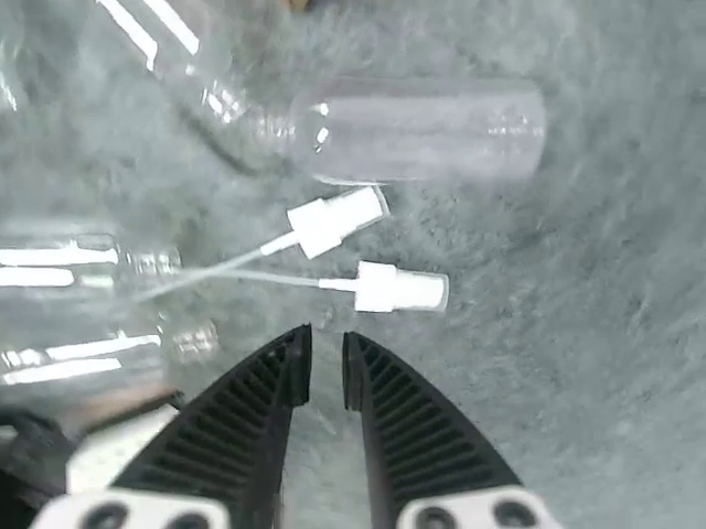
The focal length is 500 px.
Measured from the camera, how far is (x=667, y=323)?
0.258 meters

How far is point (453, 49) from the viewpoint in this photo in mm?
215

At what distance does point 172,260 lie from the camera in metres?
0.232

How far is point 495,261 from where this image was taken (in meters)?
0.243

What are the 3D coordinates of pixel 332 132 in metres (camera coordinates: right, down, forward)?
(-0.014, -0.059, 0.221)

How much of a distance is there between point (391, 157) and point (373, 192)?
1.8 cm

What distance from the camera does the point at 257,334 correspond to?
24.6 centimetres

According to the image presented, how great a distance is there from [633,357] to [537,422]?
0.061 meters

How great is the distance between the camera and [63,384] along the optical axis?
0.807 ft

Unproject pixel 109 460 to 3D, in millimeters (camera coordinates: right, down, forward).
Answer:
(-123, 95, 242)

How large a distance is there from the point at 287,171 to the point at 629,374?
0.680 feet

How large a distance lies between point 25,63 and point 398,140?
15.9cm

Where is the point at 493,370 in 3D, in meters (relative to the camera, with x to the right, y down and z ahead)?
(0.068, 0.055, 0.261)

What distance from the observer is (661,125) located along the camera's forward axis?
229mm

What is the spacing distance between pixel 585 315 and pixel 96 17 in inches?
10.27

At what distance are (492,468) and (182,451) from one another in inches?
2.14

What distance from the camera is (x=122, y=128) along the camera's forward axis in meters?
0.215

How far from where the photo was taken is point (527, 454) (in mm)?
278
